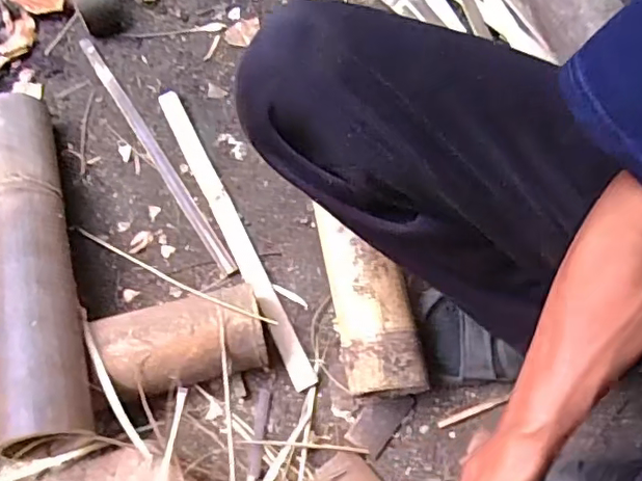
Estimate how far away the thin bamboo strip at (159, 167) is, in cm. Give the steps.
Edges: (82, 38), (233, 276)
Physical size ≈ 34.0 cm
Size in the image = sqrt((233 - 82)^2 + (276 - 38)^2) = 282 px
Focal length ≈ 590 px
Distance = focal length * physical size / size in the image = 590 * 34.0 / 282 = 71.1 cm
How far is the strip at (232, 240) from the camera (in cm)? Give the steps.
Edges: (166, 91), (309, 390)
Physical size ≈ 37.3 cm
Size in the image = sqrt((309 - 166)^2 + (390 - 91)^2) = 331 px
Distance = focal length * physical size / size in the image = 590 * 37.3 / 331 = 66.5 cm
